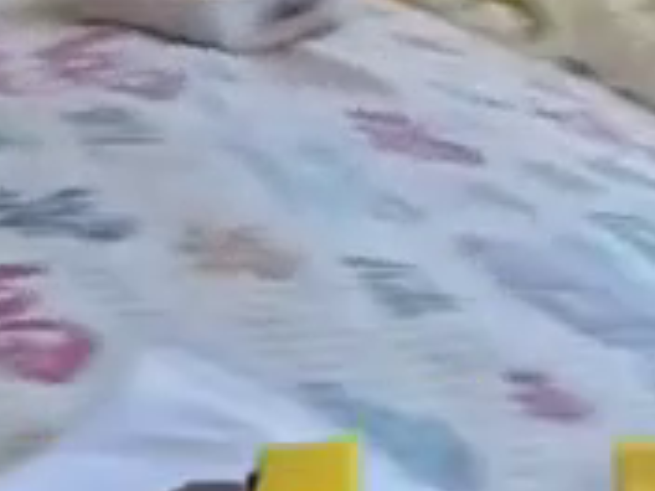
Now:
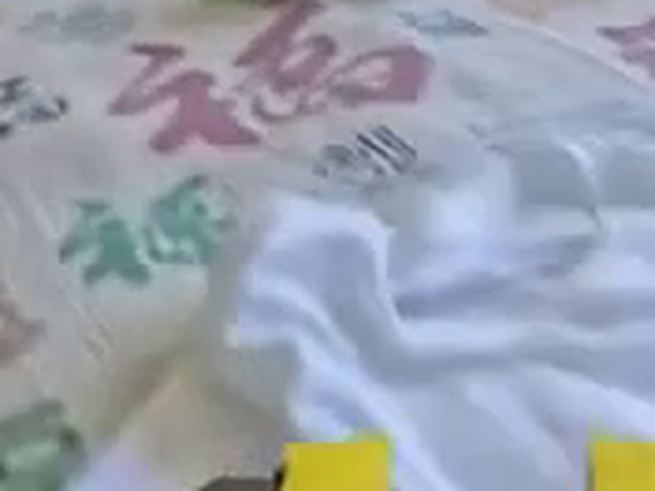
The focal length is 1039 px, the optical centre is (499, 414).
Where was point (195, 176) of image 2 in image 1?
out of view
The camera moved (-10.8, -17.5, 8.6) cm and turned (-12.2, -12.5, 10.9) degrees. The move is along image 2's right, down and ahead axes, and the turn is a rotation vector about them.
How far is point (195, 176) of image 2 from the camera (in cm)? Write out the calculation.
Match in image 1: out of view, so can't triangulate
Depth ~ 66.4 cm
